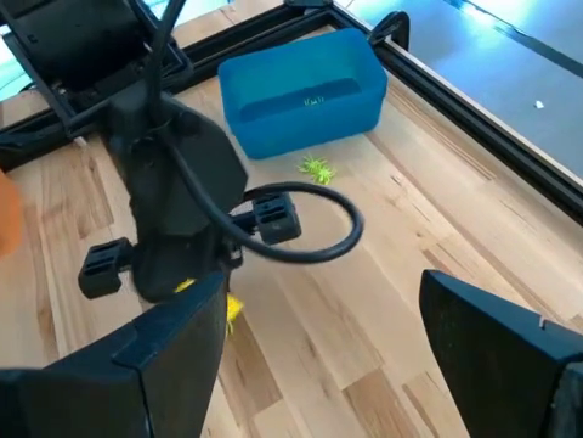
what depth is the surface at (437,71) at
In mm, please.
1813 millimetres from the camera.
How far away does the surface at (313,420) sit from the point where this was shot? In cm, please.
Close to 31.4 centimetres.
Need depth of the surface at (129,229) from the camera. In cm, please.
45.3 centimetres from the camera.
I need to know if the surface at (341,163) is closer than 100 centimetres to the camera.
Yes
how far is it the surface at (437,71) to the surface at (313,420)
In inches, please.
Looks like 72.5 inches.
